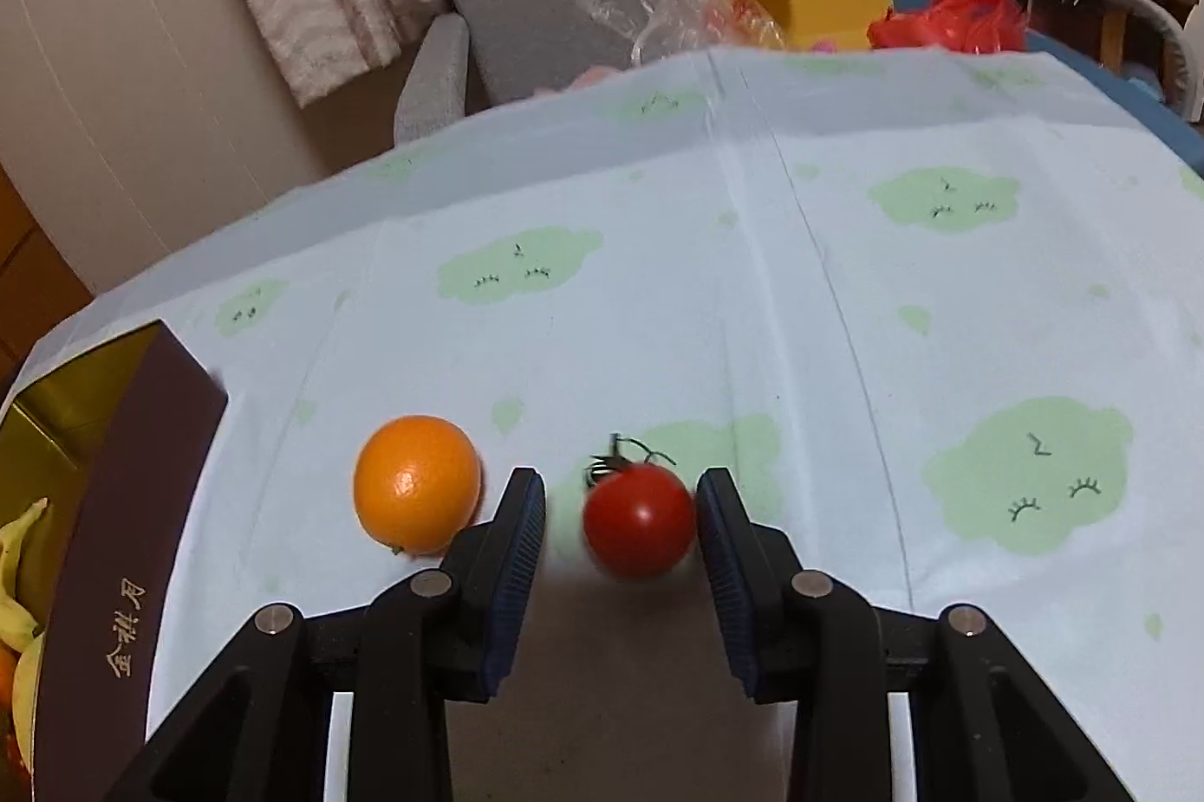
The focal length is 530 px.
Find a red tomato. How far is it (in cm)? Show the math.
Location: (637, 515)
Endpoints: (593, 554), (684, 488)
Size in pixels = sqrt((684 - 593)**2 + (554 - 488)**2) = 112 px
Physical size ~ 2.5 cm
Distance from the camera = focal length * physical size / size in pixels = 530 * 2.5 / 112 = 11.8 cm
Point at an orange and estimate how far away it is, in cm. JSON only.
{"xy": [415, 488], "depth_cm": 12.5}
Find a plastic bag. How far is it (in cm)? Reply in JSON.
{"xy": [979, 19], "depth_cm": 46.8}
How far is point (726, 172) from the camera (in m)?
0.222
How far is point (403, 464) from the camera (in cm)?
12.6
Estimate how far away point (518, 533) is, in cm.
9.4
